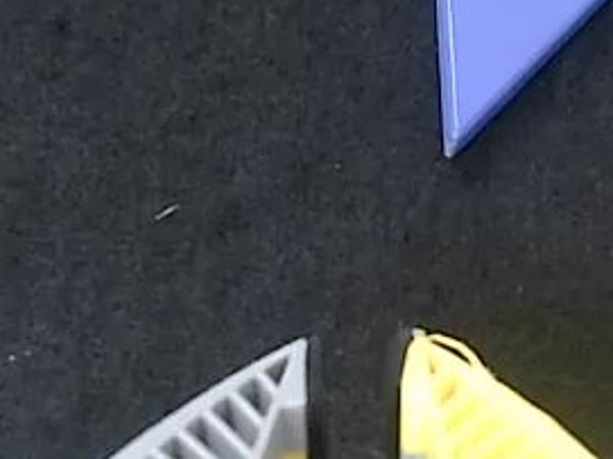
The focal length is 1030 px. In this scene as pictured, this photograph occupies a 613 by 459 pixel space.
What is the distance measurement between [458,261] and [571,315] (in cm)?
2.0

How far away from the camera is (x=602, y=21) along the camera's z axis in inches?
6.96

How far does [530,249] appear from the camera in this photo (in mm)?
169

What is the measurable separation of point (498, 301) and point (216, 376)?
4.8 cm

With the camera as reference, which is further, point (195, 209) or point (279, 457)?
point (195, 209)

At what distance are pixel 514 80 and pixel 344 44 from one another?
0.031m

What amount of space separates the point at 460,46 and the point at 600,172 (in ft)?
0.105

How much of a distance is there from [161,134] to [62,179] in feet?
0.060

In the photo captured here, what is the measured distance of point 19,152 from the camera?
178 mm

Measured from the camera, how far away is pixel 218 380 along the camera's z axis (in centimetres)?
16.6

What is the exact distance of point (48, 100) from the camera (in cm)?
17.9

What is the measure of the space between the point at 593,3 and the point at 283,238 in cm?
6.5

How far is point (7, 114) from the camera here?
17.9cm

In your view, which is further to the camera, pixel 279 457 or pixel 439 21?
pixel 439 21

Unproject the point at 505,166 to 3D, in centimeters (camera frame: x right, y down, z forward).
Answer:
(3.4, -1.1, 17.2)

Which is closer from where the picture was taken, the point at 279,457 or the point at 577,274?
the point at 279,457

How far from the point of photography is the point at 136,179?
0.175 metres

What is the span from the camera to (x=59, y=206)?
17.5 centimetres

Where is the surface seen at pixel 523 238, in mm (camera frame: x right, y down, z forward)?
(36, 2, 169)

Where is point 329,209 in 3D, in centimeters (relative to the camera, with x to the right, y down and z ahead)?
(0.4, -0.3, 17.2)

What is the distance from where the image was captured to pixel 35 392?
169 millimetres
